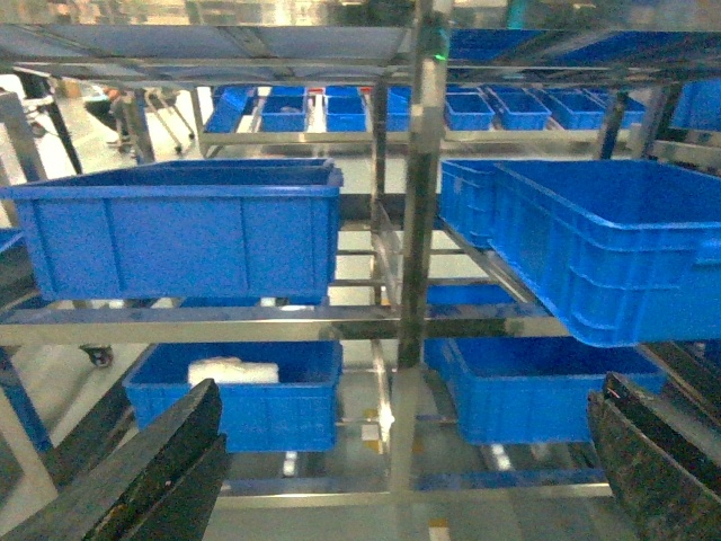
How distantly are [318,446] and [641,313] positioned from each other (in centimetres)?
68.0

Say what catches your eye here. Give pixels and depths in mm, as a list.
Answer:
- shelf (416, 227): 599 mm
- crate (181, 231): 663 mm

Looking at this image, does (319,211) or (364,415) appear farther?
(364,415)

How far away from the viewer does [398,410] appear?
77.3cm

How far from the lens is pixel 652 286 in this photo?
544mm

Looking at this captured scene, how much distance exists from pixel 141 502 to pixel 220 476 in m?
0.03

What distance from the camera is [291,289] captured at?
2.316ft

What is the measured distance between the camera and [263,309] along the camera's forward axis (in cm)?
69.2

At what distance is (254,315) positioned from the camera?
0.68 metres

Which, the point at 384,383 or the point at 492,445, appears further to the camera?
the point at 384,383

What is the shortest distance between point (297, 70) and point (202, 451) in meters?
0.88

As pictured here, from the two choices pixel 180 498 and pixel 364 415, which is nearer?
pixel 180 498

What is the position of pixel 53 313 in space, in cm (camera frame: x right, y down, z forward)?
(-47.6, 4.8, 67.8)

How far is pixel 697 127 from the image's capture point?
1198 millimetres

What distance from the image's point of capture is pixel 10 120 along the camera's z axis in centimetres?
111.6

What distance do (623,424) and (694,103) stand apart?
148.7 cm

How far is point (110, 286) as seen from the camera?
69.4cm

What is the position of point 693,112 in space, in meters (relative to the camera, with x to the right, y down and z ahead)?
(0.868, -0.459, 1.226)
